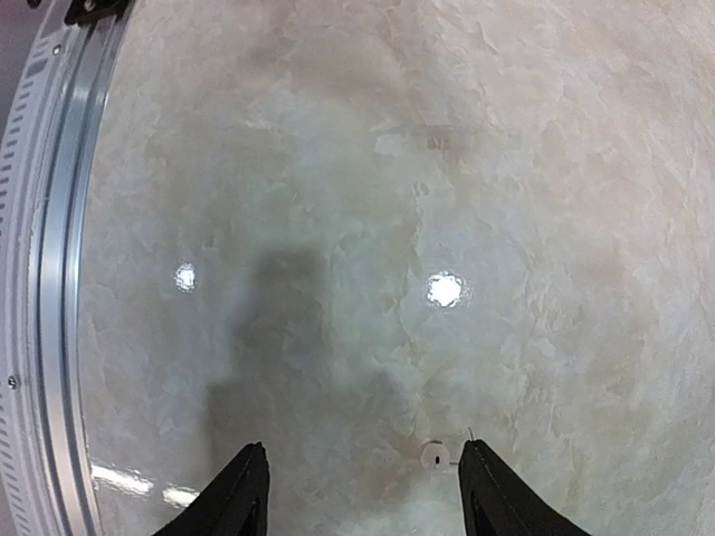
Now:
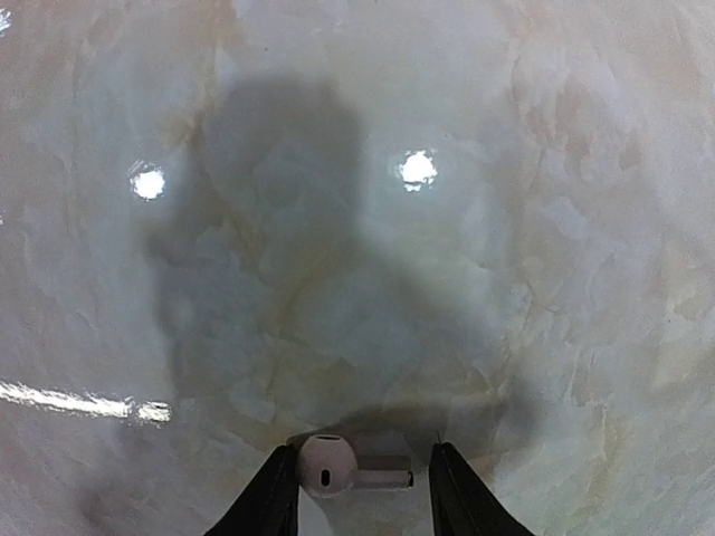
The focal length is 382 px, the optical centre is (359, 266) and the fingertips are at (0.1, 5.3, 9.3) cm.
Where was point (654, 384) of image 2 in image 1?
[600, 429]
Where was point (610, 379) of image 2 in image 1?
[571, 423]
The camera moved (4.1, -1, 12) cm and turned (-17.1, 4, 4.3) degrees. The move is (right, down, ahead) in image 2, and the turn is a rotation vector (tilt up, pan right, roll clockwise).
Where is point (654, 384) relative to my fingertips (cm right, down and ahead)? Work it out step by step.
Match in image 1: (600, 429)
Lens distortion: too large to triangulate
Estimated depth ≈ 9.5 cm
Right of the camera ≈ 9.7 cm
Down from the camera ≈ 3.9 cm
Offset = (right, down, depth) - fingertips = (9.7, 3.9, 9.5) - (0.1, 5.3, 9.3) = (9.6, -1.4, 0.2) cm
Between the fingers? no
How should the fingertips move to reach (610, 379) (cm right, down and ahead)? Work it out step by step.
Match in image 1: (571, 423)
Lens distortion: too large to triangulate
Estimated depth ≈ 9.3 cm
Right of the camera ≈ 7.5 cm
Down from the camera ≈ 3.4 cm
Offset = (right, down, depth) - fingertips = (7.5, 3.4, 9.3) - (0.1, 5.3, 9.3) = (7.4, -1.9, 0.0) cm
Between the fingers? no
